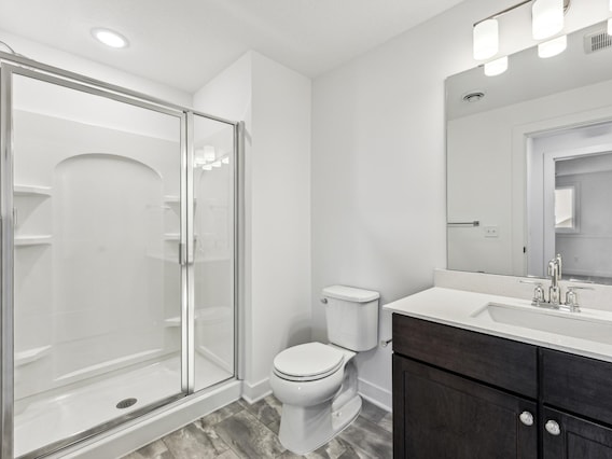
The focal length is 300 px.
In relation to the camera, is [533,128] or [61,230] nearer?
[533,128]

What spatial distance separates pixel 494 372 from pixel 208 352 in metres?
1.84

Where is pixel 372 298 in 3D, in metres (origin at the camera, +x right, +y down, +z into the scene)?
(0.42, 0.44, 1.90)

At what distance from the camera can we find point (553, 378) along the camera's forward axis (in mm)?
908

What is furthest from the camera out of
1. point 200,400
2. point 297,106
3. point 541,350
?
point 297,106

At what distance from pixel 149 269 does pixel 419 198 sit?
206cm

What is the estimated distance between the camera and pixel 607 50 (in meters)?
1.24

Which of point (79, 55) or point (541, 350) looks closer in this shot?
point (541, 350)

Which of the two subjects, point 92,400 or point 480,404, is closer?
point 480,404

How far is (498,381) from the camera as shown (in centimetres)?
102

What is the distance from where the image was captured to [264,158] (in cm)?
216

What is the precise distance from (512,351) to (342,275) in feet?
4.31

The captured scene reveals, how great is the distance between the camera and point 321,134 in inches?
93.3

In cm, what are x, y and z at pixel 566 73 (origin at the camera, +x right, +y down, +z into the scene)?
(117, -70, 133)

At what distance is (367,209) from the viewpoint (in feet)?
6.77

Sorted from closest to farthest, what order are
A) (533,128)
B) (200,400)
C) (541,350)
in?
(541,350) < (533,128) < (200,400)

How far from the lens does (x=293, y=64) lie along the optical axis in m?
2.24

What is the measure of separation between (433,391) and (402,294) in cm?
74

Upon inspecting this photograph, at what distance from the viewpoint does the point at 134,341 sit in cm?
237

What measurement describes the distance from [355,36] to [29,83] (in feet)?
5.85

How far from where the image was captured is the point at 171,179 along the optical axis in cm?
215

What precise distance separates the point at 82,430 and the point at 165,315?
0.85 meters

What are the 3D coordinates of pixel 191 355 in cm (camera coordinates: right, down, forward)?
(-75, 83, 204)
